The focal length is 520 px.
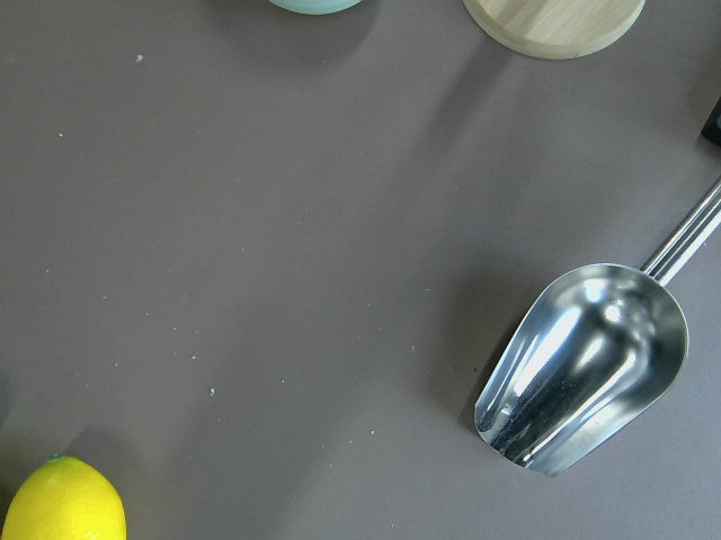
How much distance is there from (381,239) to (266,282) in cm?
8.8

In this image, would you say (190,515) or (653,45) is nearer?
(190,515)

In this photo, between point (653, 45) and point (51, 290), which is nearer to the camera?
point (51, 290)

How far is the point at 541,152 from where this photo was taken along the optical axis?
0.387 metres

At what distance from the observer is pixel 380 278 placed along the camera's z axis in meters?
0.373

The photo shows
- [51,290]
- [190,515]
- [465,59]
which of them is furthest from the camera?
[465,59]

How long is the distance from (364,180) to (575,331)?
0.180 m

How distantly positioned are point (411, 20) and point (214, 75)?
0.157 m

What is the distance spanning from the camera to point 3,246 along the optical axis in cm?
37.5

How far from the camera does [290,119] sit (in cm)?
39.0

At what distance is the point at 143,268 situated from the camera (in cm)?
37.3

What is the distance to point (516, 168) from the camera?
385mm

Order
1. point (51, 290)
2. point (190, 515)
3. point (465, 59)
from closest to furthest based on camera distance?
point (190, 515) → point (51, 290) → point (465, 59)

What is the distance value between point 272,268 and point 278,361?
0.218 feet

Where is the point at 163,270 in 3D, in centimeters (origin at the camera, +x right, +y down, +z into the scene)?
(-14.2, 0.2, 37.3)

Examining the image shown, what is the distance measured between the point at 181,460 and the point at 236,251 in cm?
14.8

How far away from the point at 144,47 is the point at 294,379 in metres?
0.277

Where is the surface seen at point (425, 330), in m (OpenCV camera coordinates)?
(0.045, 0.044, 0.368)

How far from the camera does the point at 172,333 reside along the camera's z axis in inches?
14.43

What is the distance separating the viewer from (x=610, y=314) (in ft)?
1.134

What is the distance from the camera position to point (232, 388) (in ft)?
1.184

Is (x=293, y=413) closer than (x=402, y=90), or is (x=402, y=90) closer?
(x=293, y=413)

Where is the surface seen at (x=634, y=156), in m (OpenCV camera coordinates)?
(0.203, -0.083, 0.387)
